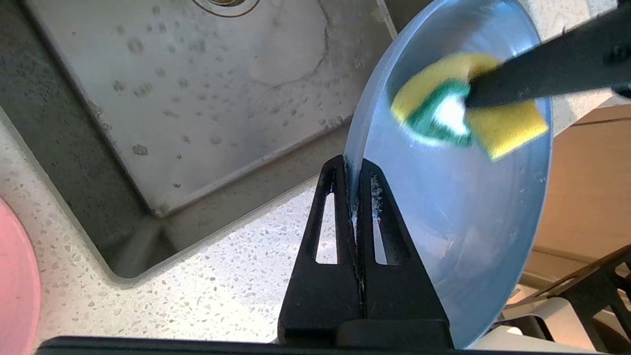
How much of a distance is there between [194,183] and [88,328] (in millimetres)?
246

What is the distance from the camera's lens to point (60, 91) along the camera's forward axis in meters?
0.353

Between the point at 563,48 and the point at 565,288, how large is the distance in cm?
44.7

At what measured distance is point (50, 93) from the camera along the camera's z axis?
1.058 feet

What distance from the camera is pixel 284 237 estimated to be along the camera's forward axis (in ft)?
0.929

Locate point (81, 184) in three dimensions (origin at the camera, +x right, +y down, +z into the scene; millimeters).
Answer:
(-205, 2, 277)

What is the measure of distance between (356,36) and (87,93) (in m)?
0.409

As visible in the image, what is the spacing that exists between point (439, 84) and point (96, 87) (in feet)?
1.380

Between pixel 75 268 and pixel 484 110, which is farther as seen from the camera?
pixel 75 268

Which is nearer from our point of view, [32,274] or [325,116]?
[32,274]

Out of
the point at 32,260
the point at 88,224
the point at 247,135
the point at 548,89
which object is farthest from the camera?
the point at 247,135

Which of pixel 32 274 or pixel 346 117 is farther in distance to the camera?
pixel 346 117

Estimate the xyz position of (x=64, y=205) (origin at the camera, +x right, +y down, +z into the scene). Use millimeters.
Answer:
(-180, 17, 228)

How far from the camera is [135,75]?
0.420 m

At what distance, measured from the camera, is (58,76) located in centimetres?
37.2

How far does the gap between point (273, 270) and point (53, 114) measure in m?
0.257

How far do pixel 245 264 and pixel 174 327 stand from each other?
0.232 ft

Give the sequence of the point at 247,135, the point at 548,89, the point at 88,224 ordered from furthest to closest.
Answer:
1. the point at 247,135
2. the point at 88,224
3. the point at 548,89

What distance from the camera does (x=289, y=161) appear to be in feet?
1.556

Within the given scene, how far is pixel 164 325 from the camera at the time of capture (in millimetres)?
247

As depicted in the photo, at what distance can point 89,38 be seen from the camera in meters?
0.398

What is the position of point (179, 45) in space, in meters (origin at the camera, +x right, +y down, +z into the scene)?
(-0.189, -0.190, 0.440)

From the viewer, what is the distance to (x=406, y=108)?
188mm
